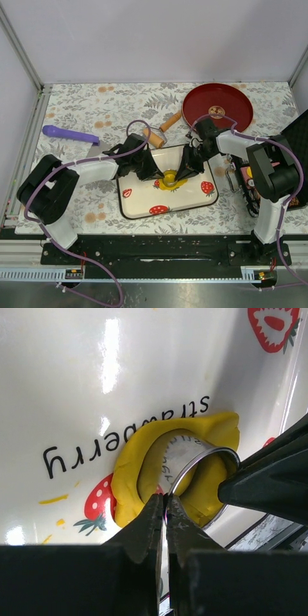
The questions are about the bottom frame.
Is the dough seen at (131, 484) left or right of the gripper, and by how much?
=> Roughly 2 cm left.
